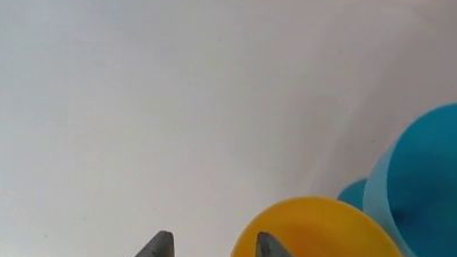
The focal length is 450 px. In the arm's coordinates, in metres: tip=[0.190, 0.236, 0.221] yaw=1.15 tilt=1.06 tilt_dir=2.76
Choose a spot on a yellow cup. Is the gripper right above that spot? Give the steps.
Yellow cup: at (328, 235)
Going straight down, the gripper lands at: (230, 253)
Gap right in the picture ≈ 0.049 m
Gap up in the picture ≈ 0.005 m
Picture right, in the arm's axes = (cos(yaw), sin(yaw)) = (cos(1.15), sin(1.15)) = (0.408, 0.913)
Picture up, in the arm's axes = (-sin(yaw), cos(yaw)) = (-0.913, 0.408)
Move = gap right × picture right + gap up × picture up = 0.049 × (0.408, 0.913) + 0.005 × (-0.913, 0.408) = (0.015, 0.047) m
New position = tip + move = (0.190, 0.236) + (0.015, 0.047) = (0.205, 0.283) m
Distance to move = √(0.015² + 0.047²) = 0.049 m
Lined up (within 0.02 m)? 0.049 ≥ 0.02, so no
